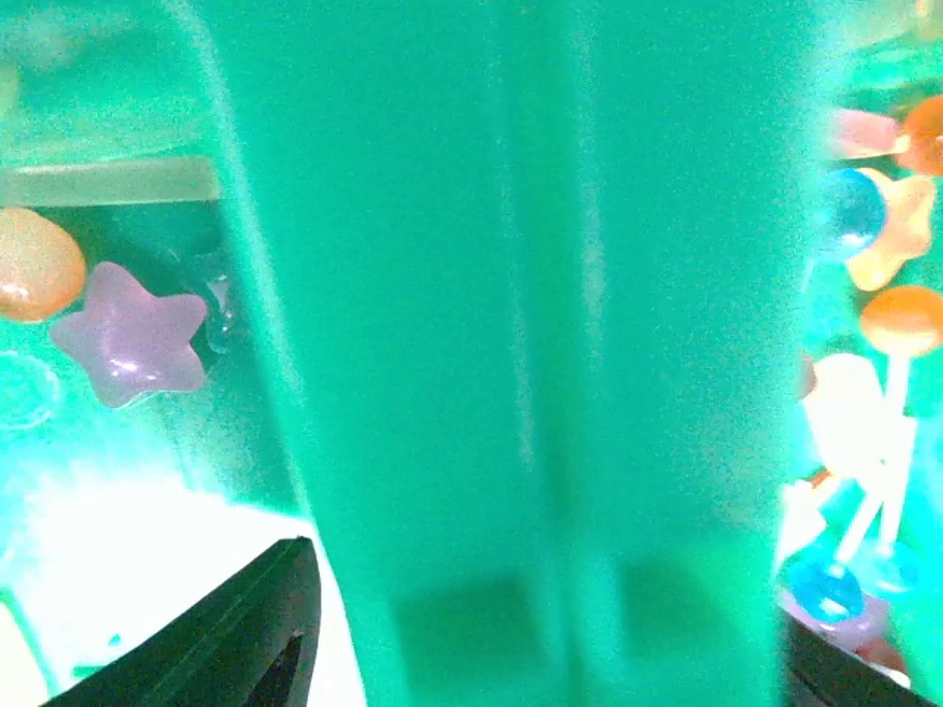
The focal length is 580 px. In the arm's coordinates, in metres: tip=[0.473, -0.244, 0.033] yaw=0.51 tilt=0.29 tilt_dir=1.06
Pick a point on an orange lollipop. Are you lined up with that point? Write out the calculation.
Orange lollipop: pixel (40, 258)
Spot straight below the gripper: (458, 513)
Offset right in the image ≈ -0.062 m
Offset up in the image ≈ 0.051 m
Image right, in the arm's axes = (cos(yaw), sin(yaw)) = (cos(0.51), sin(0.51)) = (0.873, 0.488)
Image up, in the arm's axes = (-sin(yaw), cos(yaw)) = (-0.488, 0.873)
Move = offset right × image right + offset up × image up = -0.062 × (0.873, 0.488) + 0.051 × (-0.488, 0.873) = (-0.079, 0.014) m
New position = tip + move = (0.473, -0.244) + (-0.079, 0.014) = (0.394, -0.230) m
Distance to move = √((-0.079)² + 0.014²) = 0.080 m
Lined up (within 0.02 m)? 0.080 ≥ 0.02, so no
